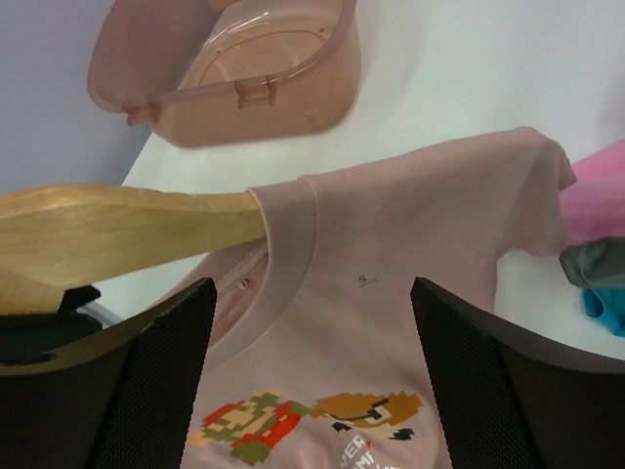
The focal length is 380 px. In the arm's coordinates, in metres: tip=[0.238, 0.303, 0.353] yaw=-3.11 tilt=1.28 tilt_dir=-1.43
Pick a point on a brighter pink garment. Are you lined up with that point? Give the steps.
Brighter pink garment: at (593, 204)
Where the gripper would land if it went straight down: (414, 359)
Offset right in the image: about 0.197 m
Offset up in the image: about 0.135 m
Image right, in the arm's axes = (cos(yaw), sin(yaw)) = (cos(-3.11), sin(-3.11)) = (-1.000, -0.032)
Image up, in the arm's axes = (-sin(yaw), cos(yaw)) = (0.032, -1.000)
Move = offset right * image right + offset up * image up = 0.197 * (-1.000, -0.032) + 0.135 * (0.032, -1.000) = (-0.193, -0.141) m
Goal = tip + move = (0.238, 0.303) + (-0.193, -0.141) = (0.045, 0.162) m
Distance to move = sqrt((-0.193)^2 + (-0.141)^2) = 0.239 m
Lined up (within 0.02 m)? 0.239 >= 0.02, so no
